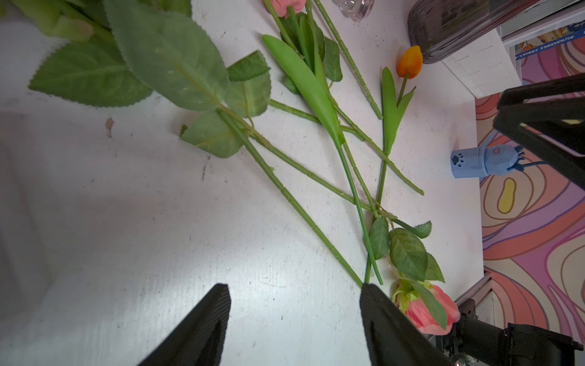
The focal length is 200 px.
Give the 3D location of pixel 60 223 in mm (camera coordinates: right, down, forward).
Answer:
(-120, 21, 105)

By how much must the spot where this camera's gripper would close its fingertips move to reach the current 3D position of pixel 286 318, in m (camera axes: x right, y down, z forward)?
(-0.006, 0.065, 0.086)

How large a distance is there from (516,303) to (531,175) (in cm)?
32.5

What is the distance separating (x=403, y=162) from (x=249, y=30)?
27.1 cm

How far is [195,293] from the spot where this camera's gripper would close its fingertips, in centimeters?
8.3

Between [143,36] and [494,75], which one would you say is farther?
[494,75]

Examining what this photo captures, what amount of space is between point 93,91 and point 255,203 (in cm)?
11.6

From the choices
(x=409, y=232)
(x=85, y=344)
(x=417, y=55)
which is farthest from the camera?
(x=417, y=55)

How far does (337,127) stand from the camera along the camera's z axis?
0.662ft

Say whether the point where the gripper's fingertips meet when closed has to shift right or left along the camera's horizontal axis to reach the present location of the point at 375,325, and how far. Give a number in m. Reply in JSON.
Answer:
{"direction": "right", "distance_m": 0.032}

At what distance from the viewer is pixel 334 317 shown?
0.711 feet

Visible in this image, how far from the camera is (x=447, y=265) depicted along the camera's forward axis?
40.4cm

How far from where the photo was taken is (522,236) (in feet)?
1.787

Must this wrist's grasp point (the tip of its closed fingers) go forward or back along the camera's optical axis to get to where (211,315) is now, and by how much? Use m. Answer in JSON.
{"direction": "back", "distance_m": 0.018}

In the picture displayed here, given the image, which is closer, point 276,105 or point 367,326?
point 367,326

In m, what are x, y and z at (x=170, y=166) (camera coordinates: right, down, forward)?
(-0.081, -0.008, 0.134)

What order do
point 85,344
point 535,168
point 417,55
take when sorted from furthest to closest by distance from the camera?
1. point 535,168
2. point 417,55
3. point 85,344

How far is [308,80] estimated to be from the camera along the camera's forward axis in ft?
0.602

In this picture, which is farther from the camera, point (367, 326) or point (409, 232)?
point (409, 232)

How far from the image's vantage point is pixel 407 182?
1.034 ft

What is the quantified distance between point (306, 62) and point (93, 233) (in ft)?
0.641

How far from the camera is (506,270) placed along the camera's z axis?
566 mm

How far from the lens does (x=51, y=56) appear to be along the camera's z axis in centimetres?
10.4

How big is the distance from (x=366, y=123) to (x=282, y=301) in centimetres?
21.5

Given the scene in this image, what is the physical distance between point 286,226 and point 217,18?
167 mm

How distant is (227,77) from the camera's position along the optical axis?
118 millimetres

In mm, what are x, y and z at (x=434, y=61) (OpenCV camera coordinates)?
(250, -197, 362)
